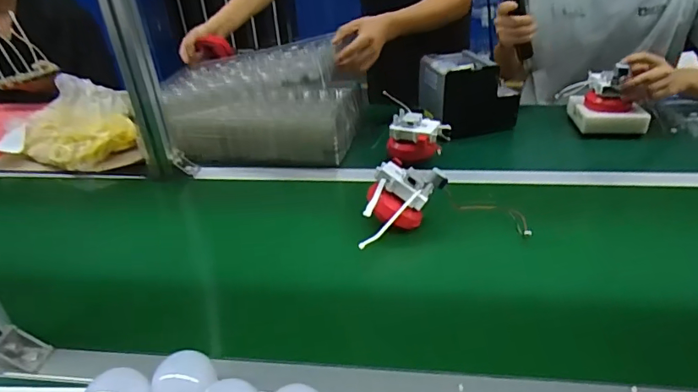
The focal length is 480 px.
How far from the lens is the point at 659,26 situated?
0.985 m

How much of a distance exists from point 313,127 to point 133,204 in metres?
0.388

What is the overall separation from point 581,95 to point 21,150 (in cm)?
114.8

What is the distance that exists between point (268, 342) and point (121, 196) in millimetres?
413

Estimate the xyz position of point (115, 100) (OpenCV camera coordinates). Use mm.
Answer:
(-504, -205, 1025)

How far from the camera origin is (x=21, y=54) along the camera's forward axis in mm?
1191

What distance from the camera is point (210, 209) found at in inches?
37.51

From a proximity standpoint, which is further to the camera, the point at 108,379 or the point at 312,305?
the point at 312,305

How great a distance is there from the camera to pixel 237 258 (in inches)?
38.57

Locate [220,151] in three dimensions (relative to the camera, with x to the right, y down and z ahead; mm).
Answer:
(-249, -86, 918)

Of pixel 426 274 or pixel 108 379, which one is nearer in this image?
pixel 108 379

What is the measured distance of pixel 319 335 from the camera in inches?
38.91

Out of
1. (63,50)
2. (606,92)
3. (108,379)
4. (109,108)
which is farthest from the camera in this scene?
(63,50)

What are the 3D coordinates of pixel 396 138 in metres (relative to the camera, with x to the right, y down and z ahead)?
(0.087, -0.106, 0.867)

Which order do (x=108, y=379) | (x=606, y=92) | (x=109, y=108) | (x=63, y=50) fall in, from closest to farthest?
(x=108, y=379)
(x=606, y=92)
(x=109, y=108)
(x=63, y=50)

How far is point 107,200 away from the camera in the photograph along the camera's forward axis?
0.918m

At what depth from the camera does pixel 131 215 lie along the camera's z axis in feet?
3.051

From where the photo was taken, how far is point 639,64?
0.879 m

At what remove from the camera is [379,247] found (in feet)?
3.192

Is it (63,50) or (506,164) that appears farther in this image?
(63,50)

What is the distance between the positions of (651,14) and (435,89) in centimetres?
48.1

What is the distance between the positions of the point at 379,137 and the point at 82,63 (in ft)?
2.884

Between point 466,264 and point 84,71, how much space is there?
1.118 metres
